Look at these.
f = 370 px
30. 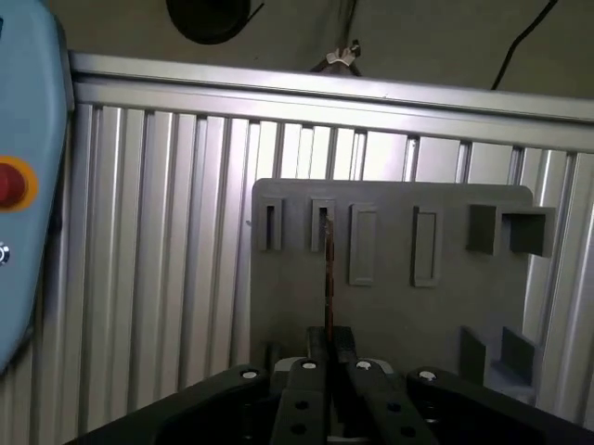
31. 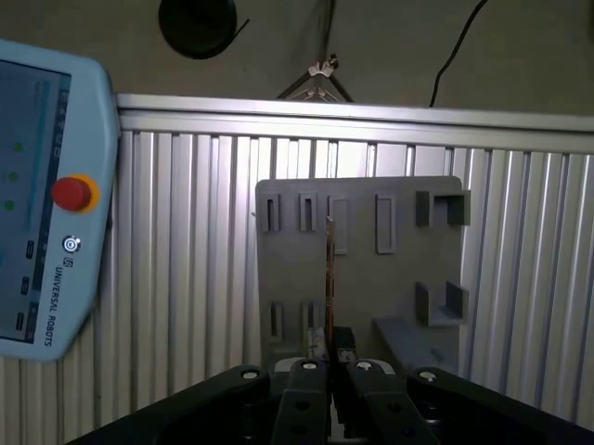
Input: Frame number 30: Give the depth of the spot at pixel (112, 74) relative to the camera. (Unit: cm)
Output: 27.1 centimetres
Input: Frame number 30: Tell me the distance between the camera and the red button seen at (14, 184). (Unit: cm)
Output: 23.4 centimetres
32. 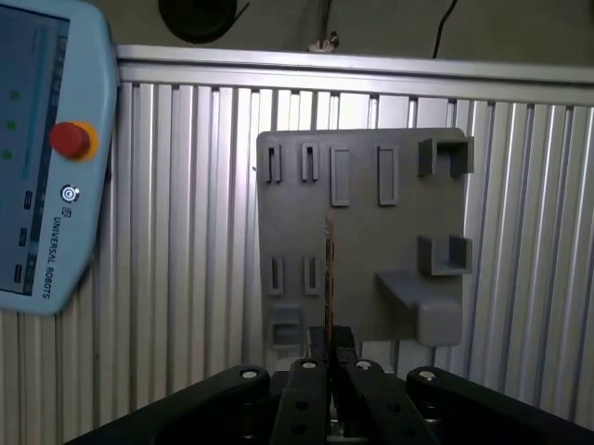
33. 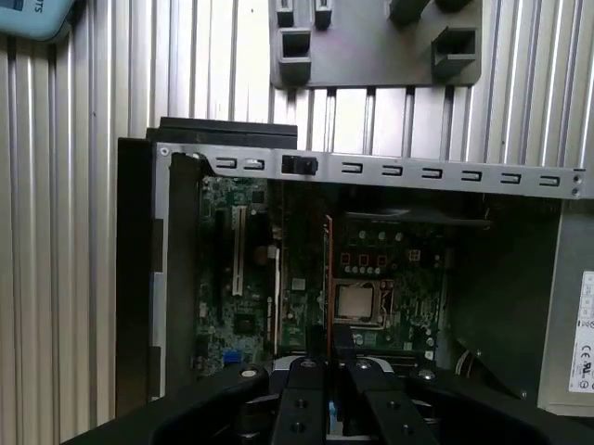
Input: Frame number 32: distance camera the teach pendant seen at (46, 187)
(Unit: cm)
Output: 34.2 centimetres
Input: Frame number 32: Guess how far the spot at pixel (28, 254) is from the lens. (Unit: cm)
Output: 34.9 centimetres
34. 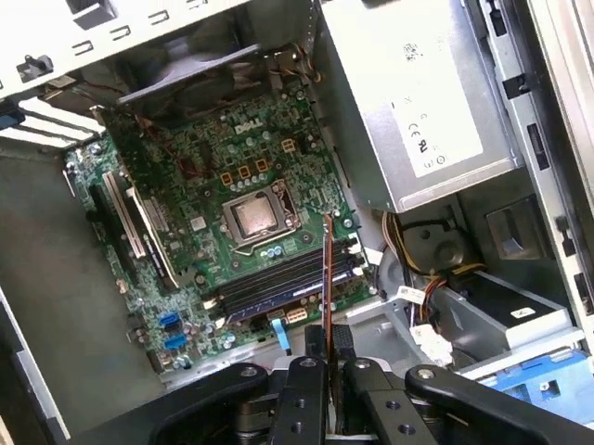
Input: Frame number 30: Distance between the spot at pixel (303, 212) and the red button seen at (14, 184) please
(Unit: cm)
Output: 19.1 centimetres
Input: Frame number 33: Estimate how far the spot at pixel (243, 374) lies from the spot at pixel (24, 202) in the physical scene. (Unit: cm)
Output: 37.9 centimetres
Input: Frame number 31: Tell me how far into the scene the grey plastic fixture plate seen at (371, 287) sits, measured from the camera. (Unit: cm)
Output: 37.4 centimetres
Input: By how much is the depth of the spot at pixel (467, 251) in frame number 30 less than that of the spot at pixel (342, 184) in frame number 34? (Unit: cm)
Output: 9.7 centimetres
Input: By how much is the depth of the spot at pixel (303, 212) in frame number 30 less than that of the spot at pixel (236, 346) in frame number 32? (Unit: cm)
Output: 11.8 centimetres
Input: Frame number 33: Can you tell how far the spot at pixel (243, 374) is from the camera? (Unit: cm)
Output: 10.8 centimetres
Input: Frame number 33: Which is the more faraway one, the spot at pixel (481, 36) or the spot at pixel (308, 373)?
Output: The spot at pixel (481, 36)
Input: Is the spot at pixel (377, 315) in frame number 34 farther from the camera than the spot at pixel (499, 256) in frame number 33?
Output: Yes
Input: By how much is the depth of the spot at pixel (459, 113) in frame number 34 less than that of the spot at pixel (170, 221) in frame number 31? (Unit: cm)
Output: 16.3 centimetres
